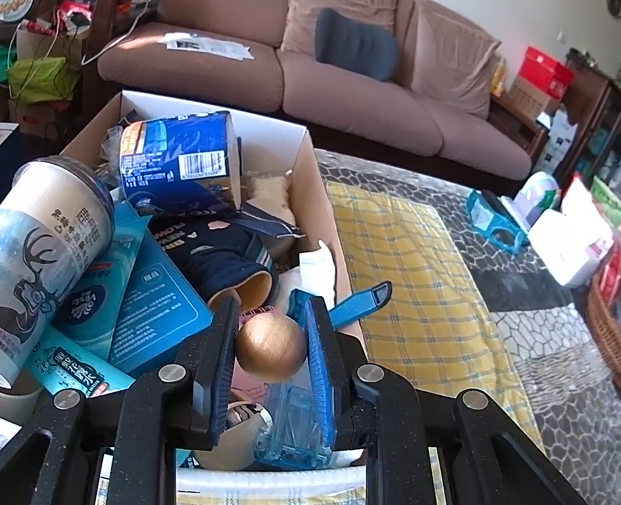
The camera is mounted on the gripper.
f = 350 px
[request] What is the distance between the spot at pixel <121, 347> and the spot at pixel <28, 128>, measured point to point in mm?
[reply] about 1295 millimetres
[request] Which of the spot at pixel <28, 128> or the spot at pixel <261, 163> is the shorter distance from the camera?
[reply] the spot at pixel <261, 163>
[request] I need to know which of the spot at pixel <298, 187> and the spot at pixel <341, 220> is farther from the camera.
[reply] the spot at pixel <341, 220>
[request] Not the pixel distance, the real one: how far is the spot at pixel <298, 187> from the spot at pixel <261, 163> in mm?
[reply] about 72 millimetres
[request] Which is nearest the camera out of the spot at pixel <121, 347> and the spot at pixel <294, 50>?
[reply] the spot at pixel <121, 347>
